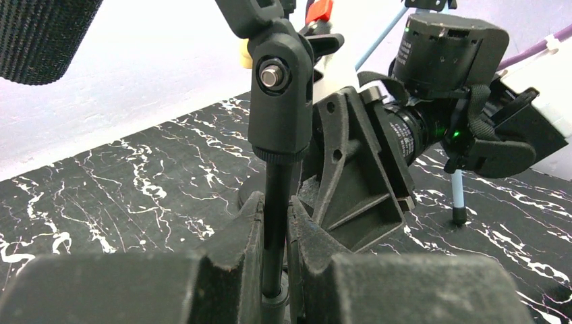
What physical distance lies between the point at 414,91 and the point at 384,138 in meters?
0.065

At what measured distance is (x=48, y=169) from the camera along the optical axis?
467 millimetres

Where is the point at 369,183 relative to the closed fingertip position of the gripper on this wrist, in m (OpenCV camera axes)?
(0.062, -0.005, 0.044)

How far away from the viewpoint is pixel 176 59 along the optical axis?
0.610 metres

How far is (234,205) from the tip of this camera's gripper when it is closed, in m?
0.295

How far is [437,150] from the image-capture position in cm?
60.2

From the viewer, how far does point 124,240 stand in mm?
368

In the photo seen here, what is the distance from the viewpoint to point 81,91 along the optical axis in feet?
1.626

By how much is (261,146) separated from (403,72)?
0.180m

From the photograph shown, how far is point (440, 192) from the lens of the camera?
496 mm

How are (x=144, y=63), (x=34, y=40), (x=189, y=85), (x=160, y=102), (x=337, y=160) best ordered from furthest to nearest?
(x=189, y=85) → (x=160, y=102) → (x=144, y=63) → (x=337, y=160) → (x=34, y=40)

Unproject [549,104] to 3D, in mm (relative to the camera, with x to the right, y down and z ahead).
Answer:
(205, -46, 220)

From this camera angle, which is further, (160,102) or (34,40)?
(160,102)

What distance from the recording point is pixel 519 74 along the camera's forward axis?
238mm

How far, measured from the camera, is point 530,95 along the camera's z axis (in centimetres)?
22.4

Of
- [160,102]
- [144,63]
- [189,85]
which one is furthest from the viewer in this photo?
[189,85]

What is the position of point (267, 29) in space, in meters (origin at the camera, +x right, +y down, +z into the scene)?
(-0.004, -0.039, 0.084)

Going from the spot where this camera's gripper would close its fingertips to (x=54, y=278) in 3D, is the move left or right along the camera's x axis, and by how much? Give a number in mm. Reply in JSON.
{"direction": "left", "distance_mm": 22}

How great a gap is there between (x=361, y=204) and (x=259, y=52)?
0.135 metres

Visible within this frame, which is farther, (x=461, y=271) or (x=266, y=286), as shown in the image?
(x=266, y=286)

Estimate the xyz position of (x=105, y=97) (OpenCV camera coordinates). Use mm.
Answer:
(-321, -123, 530)

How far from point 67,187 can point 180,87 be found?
0.307m

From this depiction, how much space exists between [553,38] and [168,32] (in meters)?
0.582

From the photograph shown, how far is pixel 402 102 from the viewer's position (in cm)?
23.5

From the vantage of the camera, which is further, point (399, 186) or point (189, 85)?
point (189, 85)

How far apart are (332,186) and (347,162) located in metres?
0.021

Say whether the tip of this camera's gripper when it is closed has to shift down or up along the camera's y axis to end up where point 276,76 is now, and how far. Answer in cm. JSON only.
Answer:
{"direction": "up", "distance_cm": 4.3}
